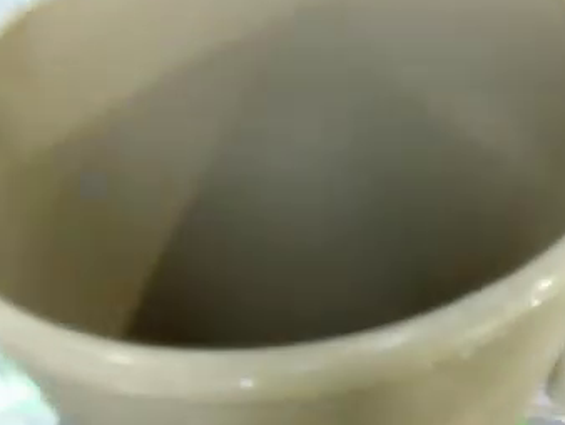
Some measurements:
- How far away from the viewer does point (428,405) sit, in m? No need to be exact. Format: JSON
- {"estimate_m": 0.06}
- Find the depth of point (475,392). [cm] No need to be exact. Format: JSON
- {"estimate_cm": 6}
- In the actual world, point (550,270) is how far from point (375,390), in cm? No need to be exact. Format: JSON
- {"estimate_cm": 2}
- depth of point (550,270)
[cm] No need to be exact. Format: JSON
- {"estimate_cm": 5}
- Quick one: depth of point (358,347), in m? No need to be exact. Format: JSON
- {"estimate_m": 0.05}
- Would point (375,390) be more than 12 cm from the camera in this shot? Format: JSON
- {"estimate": false}
